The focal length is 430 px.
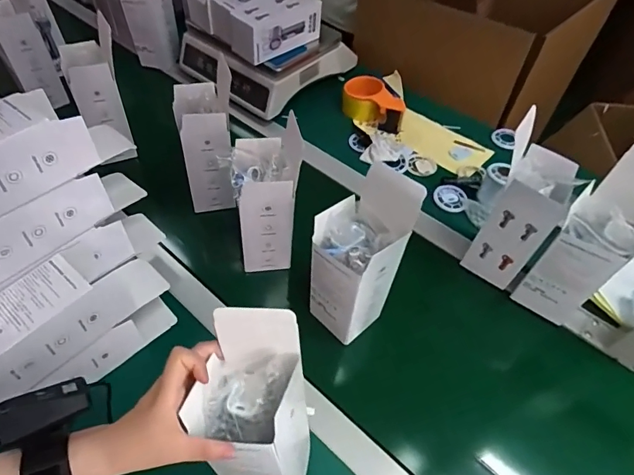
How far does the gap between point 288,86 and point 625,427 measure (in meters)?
0.793

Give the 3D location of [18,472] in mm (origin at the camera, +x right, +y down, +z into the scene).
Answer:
(-234, 185, 319)

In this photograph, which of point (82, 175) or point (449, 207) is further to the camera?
point (449, 207)

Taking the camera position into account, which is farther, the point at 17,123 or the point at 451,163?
the point at 451,163

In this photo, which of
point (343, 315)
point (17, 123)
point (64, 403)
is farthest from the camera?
point (343, 315)

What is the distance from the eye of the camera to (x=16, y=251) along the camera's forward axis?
0.443 m

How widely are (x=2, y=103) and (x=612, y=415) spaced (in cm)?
93.7

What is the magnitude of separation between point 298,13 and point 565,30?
1.553ft

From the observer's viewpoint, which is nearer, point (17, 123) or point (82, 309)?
point (17, 123)

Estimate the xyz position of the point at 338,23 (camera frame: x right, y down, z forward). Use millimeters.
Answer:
(47, -490, 998)

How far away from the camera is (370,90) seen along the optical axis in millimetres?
870

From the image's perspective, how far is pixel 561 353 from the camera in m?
0.673

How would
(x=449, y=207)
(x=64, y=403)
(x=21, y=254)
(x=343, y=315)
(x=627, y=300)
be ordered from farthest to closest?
(x=449, y=207)
(x=627, y=300)
(x=343, y=315)
(x=21, y=254)
(x=64, y=403)

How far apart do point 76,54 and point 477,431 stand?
3.348 ft

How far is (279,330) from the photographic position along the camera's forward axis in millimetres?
351

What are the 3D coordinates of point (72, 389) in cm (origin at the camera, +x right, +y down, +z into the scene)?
(-20.7, 12.9, 34.9)

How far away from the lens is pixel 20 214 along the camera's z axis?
0.432 meters

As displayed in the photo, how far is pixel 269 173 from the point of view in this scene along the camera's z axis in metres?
0.559

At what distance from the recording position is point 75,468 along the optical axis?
32.8cm

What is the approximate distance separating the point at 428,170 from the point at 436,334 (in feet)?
0.945

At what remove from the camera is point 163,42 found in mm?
936

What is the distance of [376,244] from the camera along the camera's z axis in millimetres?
486

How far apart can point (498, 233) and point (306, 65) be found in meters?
0.484
